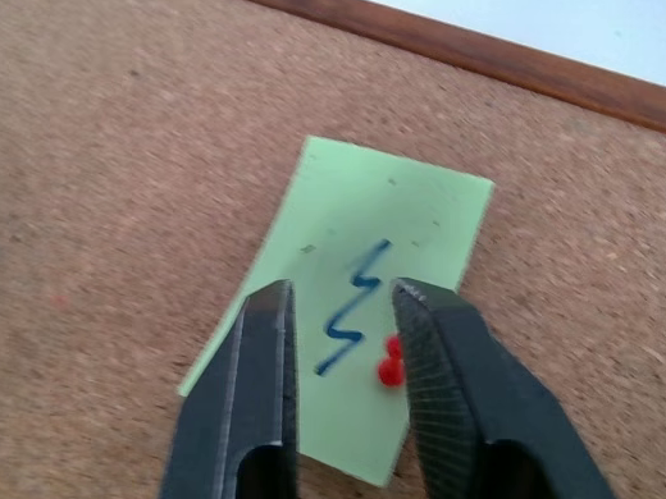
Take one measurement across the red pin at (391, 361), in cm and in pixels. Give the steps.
True size ≈ 1.2 cm
Edge pixels: (391, 338), (391, 387)
Size in the image = 387 − 338 = 49 px
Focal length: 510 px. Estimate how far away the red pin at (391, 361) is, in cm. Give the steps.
Depth = focal length × true size / size in the image = 510 × 1.2 / 49 = 12.5 cm
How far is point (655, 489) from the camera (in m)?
0.104
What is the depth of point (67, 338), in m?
0.133
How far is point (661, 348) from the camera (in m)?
0.119
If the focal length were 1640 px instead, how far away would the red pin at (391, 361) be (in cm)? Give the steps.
Depth = focal length × true size / size in the image = 1640 × 1.2 / 49 = 40.2 cm
